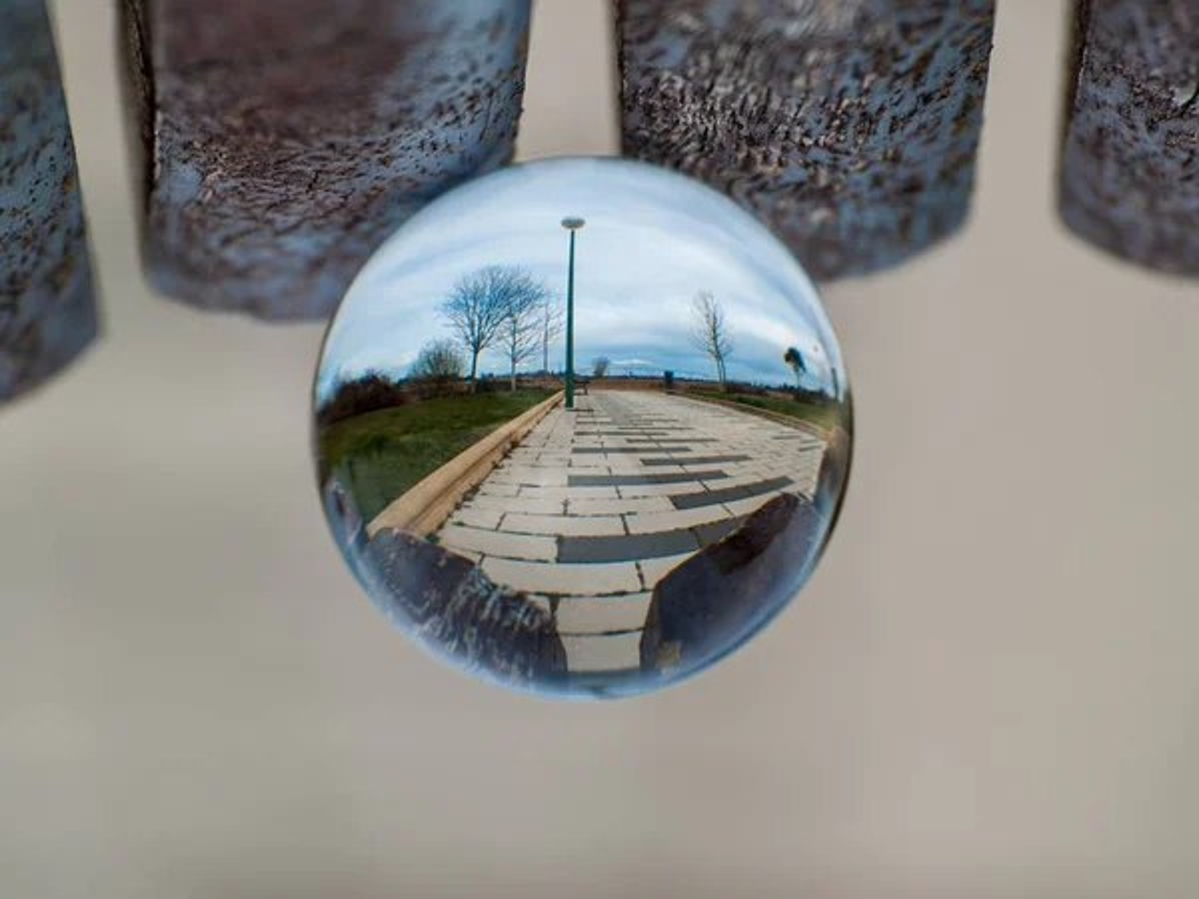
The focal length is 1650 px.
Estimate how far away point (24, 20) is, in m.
0.28
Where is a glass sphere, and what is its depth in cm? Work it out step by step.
Location: (582, 426)
Edge pixels: (514, 686), (650, 166)
Size in pixels = √((650 - 514)² + (686 - 166)²) = 537 px
Physical size ≈ 8.0 cm
Distance = focal length × physical size / size in pixels = 1650 × 8.0 / 537 = 24.6 cm
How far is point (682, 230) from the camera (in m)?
0.25
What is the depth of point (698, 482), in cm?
24.3
